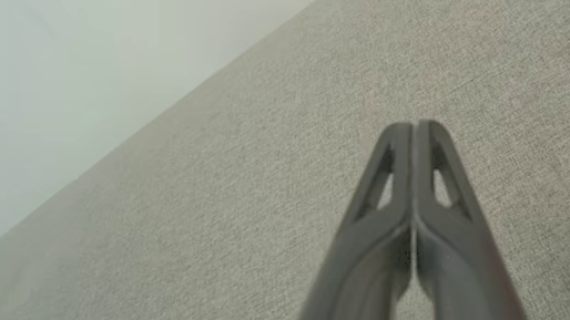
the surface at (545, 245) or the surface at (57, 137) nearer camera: surface at (545, 245)
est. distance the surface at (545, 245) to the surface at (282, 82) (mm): 250
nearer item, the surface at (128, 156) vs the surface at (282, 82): surface at (282, 82)
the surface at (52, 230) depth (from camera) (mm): 536
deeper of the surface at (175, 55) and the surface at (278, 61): surface at (175, 55)
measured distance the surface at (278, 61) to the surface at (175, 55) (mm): 339
